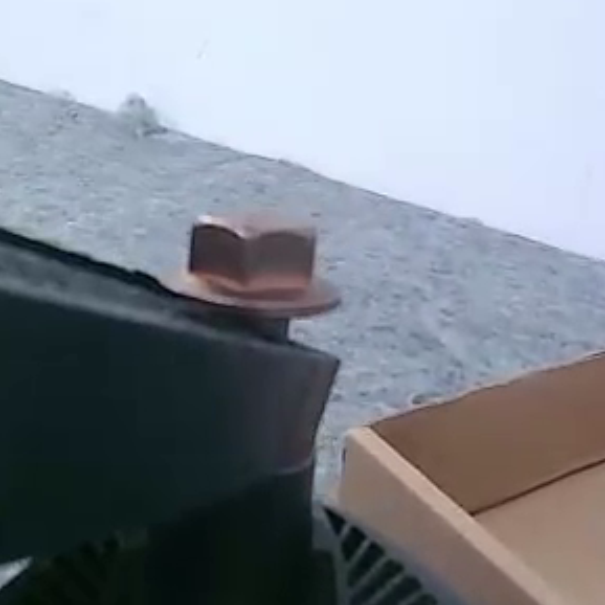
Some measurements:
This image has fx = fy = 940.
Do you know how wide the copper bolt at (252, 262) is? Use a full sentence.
Side to side, the width of the copper bolt at (252, 262) is about 1.6 cm.
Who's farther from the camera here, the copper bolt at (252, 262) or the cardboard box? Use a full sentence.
Seen from the camera, of the copper bolt at (252, 262) and the cardboard box the further one is the cardboard box.
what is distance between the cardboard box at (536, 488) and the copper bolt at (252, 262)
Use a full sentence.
As the crow flies, the cardboard box at (536, 488) to the copper bolt at (252, 262) is 18.2 cm.
